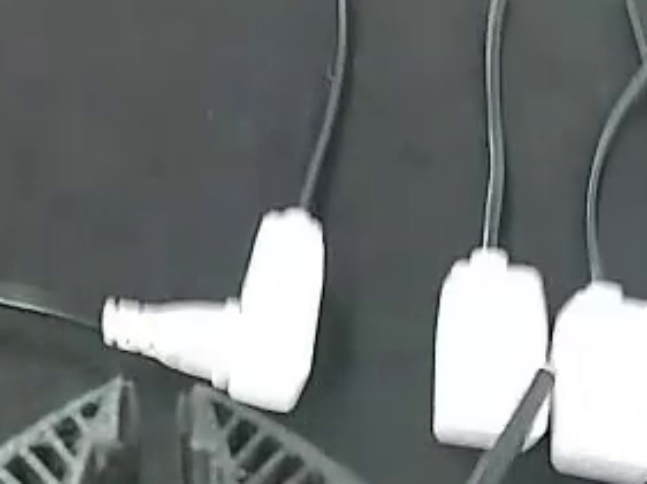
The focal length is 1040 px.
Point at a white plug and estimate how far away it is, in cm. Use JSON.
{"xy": [493, 303], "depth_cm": 30.8}
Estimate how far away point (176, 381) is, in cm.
30.7
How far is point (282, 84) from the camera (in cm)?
35.4
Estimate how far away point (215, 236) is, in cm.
32.8
